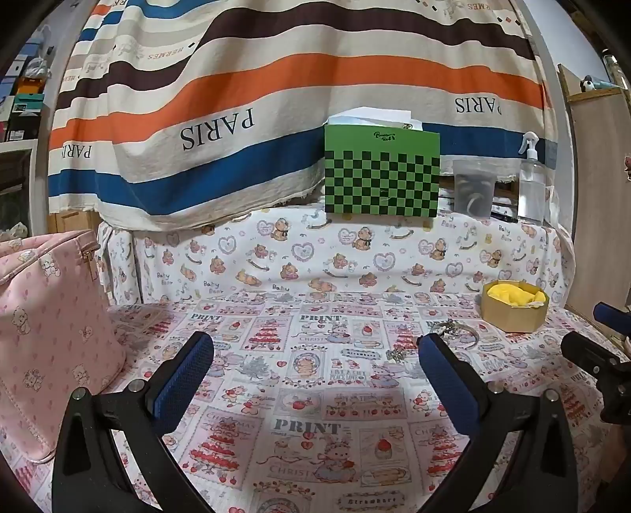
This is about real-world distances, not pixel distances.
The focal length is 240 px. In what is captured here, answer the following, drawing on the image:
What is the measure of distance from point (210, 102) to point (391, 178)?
0.298 m

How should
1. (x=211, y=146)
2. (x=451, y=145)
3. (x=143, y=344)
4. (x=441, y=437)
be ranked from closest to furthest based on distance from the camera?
(x=441, y=437)
(x=143, y=344)
(x=211, y=146)
(x=451, y=145)

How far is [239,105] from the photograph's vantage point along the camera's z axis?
12.29 inches

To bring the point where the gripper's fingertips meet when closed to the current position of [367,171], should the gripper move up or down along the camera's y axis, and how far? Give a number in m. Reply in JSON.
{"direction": "up", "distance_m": 0.166}

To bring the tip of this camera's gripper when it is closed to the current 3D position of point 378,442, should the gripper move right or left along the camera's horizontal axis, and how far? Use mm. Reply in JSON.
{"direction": "right", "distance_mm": 50}

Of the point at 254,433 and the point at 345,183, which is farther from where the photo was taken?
the point at 345,183

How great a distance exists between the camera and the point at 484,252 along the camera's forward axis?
0.366 metres

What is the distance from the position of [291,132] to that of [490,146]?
405 millimetres

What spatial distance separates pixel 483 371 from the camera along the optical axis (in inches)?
7.82

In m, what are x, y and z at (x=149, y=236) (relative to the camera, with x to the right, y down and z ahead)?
(-0.338, -0.056, 0.412)

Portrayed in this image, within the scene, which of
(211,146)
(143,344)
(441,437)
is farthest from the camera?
(211,146)

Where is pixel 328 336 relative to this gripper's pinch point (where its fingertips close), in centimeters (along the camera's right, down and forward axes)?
(1.8, 5.3, 15.2)

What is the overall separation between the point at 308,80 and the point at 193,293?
0.441 metres

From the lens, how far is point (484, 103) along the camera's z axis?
31.9 cm

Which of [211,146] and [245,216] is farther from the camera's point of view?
[245,216]

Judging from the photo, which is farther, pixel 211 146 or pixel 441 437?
pixel 211 146

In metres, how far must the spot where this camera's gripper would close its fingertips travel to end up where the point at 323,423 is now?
0.104

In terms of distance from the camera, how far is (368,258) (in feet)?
1.261

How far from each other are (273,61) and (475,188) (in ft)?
1.346

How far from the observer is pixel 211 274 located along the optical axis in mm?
415

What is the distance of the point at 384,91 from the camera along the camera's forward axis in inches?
14.21

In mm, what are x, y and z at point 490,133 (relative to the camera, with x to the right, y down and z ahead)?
(364, -269, 346)

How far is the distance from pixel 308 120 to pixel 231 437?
0.432 meters

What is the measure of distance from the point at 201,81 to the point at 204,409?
413 millimetres

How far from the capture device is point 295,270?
15.86 inches

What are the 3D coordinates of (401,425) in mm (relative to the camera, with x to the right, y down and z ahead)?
(72, 134, 158)

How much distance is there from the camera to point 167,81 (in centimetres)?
24.9
